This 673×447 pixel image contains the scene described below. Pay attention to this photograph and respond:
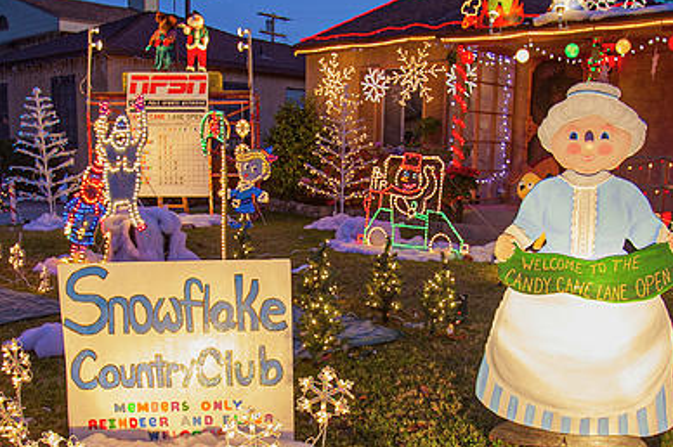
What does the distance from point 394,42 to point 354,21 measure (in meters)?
2.81

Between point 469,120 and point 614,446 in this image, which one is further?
point 469,120

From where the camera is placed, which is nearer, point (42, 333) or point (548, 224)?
point (548, 224)

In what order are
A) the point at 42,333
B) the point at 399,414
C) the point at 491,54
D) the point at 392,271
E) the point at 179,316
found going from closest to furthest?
the point at 179,316 < the point at 399,414 < the point at 42,333 < the point at 392,271 < the point at 491,54

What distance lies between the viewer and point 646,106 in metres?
17.2

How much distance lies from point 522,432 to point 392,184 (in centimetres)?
933

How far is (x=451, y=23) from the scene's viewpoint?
16745 millimetres

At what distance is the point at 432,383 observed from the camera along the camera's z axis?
6.41 meters

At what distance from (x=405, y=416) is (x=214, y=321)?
1909 mm

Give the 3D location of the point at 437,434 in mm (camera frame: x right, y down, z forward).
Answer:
(739, 1541, 5337)

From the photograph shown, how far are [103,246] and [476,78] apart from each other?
30.6ft

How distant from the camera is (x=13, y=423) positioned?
16.1 feet

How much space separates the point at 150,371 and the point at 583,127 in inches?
122

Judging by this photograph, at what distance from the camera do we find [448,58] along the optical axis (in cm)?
1657

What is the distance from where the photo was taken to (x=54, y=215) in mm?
17760

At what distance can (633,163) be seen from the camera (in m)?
16.6

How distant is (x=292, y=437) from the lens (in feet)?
16.2

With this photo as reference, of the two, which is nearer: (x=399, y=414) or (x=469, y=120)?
(x=399, y=414)

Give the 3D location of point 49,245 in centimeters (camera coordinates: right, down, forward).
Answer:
(-555, 46, 1459)

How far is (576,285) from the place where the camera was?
4701 mm

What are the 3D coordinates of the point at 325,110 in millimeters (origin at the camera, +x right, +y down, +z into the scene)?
(-297, -2877, 20132)

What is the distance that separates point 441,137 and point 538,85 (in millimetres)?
3062

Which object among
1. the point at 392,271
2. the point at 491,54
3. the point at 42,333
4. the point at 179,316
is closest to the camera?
the point at 179,316
